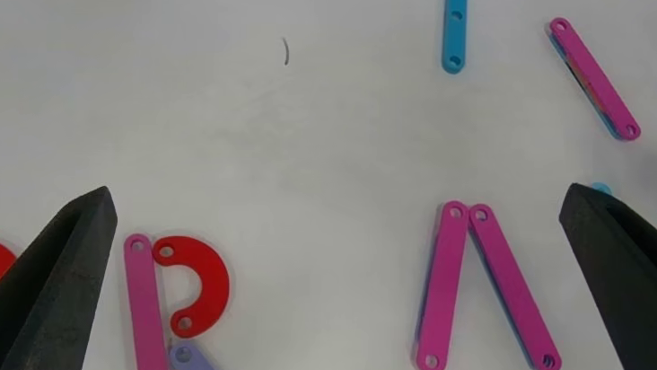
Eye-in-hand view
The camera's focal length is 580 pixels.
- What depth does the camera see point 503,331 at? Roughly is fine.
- About 413 millimeters.
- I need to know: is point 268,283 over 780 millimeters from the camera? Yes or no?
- No.
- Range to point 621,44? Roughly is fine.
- About 584 millimeters.
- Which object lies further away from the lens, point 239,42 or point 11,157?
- Point 239,42.
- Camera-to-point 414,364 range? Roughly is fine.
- About 388 millimeters.
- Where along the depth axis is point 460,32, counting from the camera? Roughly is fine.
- About 542 millimeters.
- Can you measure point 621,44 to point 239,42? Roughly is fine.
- About 371 millimeters.
